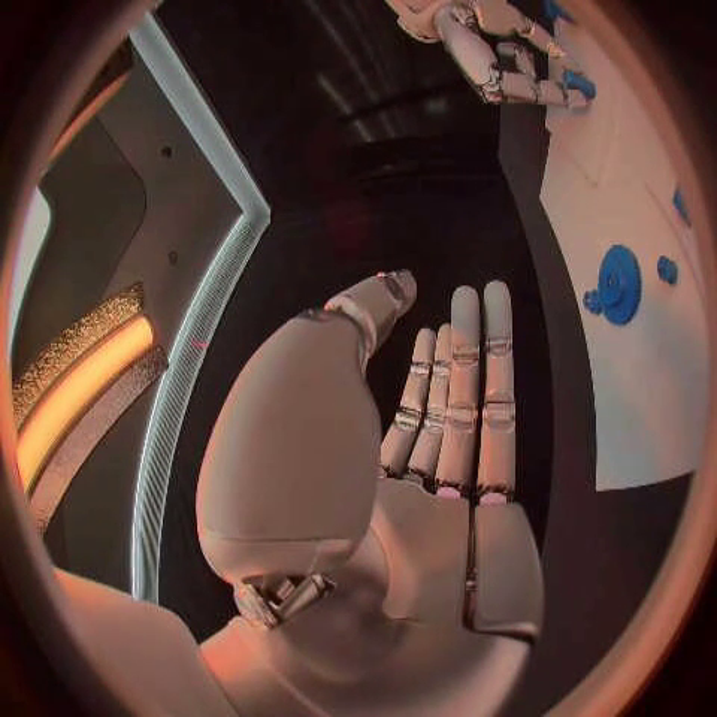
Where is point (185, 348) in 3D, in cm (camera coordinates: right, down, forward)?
(-119.5, -5.2, 107.0)

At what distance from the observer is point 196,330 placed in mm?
1116

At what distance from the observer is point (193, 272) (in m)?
1.09

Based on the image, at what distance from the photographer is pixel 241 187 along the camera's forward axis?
128.3 cm

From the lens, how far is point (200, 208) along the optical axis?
1.05 meters

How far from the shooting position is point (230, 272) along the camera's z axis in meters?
1.26

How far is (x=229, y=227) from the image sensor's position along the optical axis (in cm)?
127.4

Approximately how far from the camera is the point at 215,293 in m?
1.20

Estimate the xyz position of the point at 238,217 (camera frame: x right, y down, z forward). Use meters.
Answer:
(-1.004, -0.925, 1.317)

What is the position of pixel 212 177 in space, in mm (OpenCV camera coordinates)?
(-1151, -1130, 1068)

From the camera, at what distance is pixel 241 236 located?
130.2 cm

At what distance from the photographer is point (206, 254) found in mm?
1162
